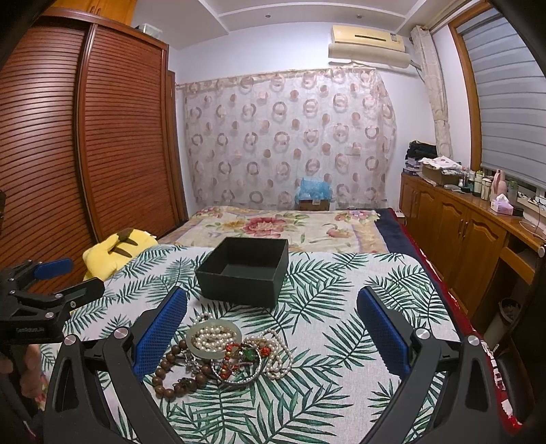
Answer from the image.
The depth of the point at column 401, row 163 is 1.89 m.
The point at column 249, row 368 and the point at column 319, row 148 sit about 2.13 m from each other.
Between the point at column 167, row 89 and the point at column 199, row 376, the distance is 1.64 m.
